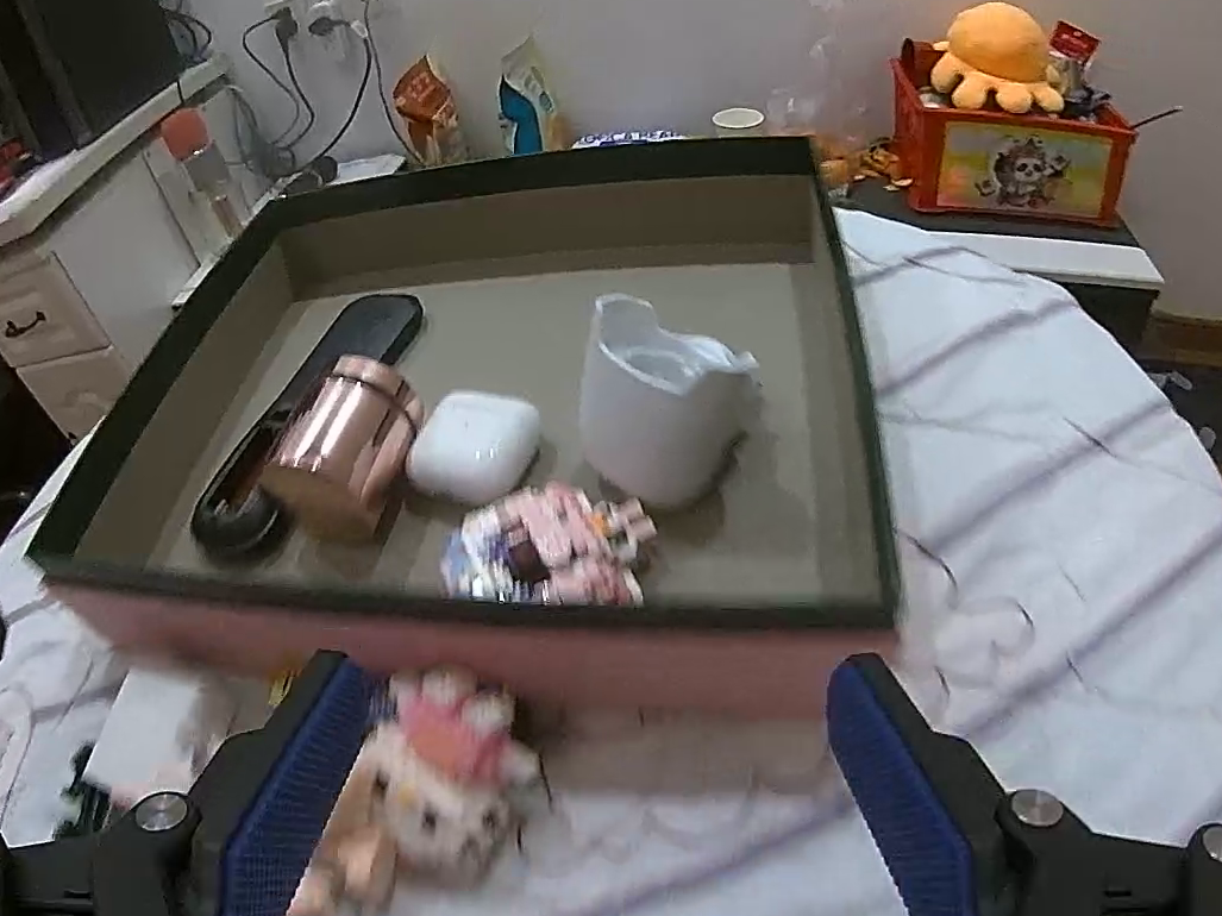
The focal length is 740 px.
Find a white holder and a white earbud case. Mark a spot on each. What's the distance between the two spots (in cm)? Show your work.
White holder: at (662, 407), depth ≈ 21.0 cm
White earbud case: at (475, 443), depth ≈ 24.9 cm
Difference across the image ≈ 6.1 cm
Depth difference = 24.9 - 21.0 = 3.9 cm
Straight-line distance = sqrt(difference across the image^2 + depth difference^2) = sqrt(6.1^2 + 3.9^2) = 7.2 cm
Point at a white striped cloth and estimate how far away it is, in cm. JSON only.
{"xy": [1022, 552], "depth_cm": 20.6}
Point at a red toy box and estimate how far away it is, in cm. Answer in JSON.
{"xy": [1013, 152], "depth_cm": 78.9}
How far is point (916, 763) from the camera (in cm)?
8.1
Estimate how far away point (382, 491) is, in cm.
24.4
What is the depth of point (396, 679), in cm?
18.4
